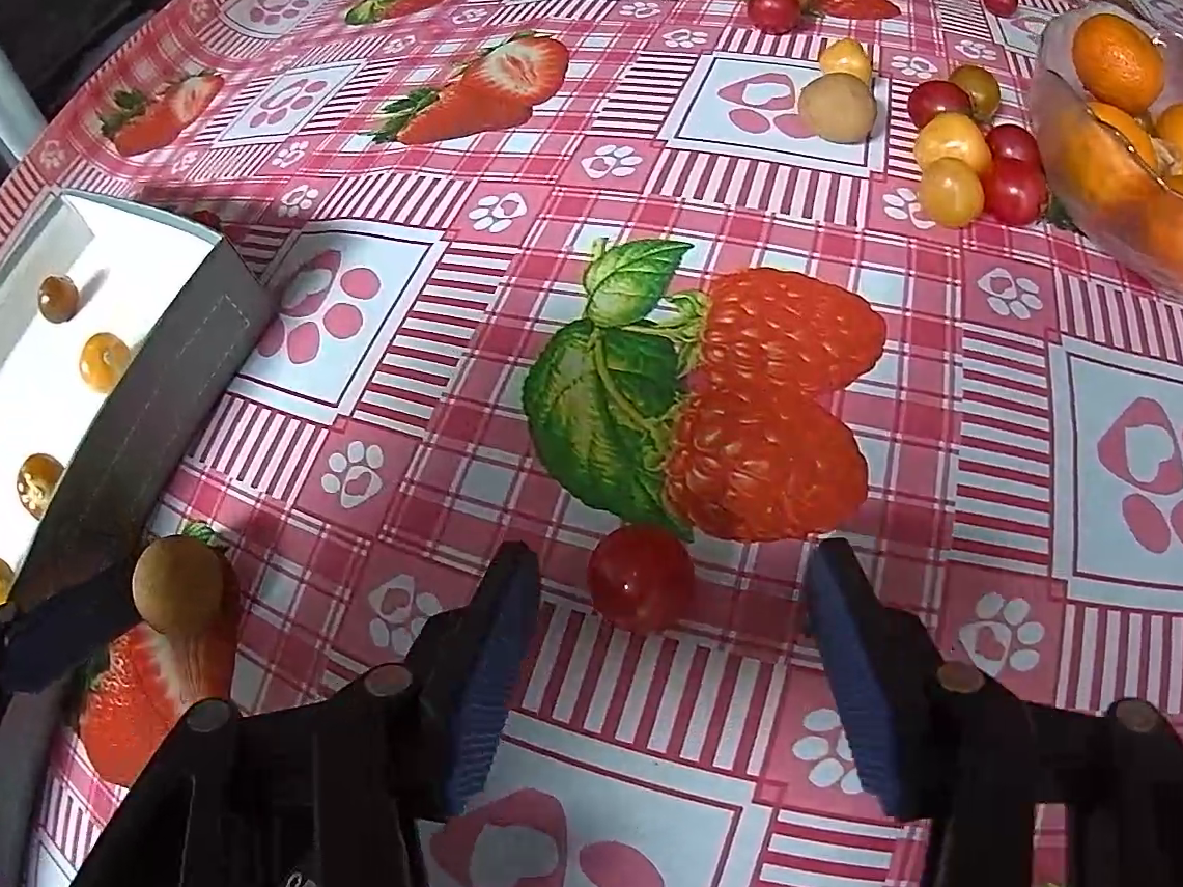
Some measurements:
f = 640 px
Does a tool sliding straight from the orange fruit @ (1115, 59) to the red cherry tomato @ (637, 570) move toward the image's right edge?
A) yes
B) no
B
Zoomed in at the bottom of this image and scrolling up, which of the orange tomato @ (948, 135) or the red cherry tomato @ (637, 570) comes into view first?
A) the red cherry tomato
B) the orange tomato
A
To make space for a caption beside the red cherry tomato @ (637, 570), away from the brown fruit @ (839, 106), should the image be padded on the right or left edge?
A) right
B) left
B
If the camera's view of one object were obstructed by the other after lining them up, which would be getting obstructed, the orange tomato @ (948, 135) or the red cherry tomato @ (637, 570)?
A) the red cherry tomato
B) the orange tomato
B
After a 180-degree roll of the camera about its lens axis, is the brown fruit @ (839, 106) pictured to the left or right of the orange fruit @ (1115, 59)?
A) right
B) left
A
In 'the brown fruit @ (839, 106) is ___ the camera than the red cherry tomato @ (637, 570)', which phrase, closer to or farther from, would make the sentence wrong?
A) closer to
B) farther from
A
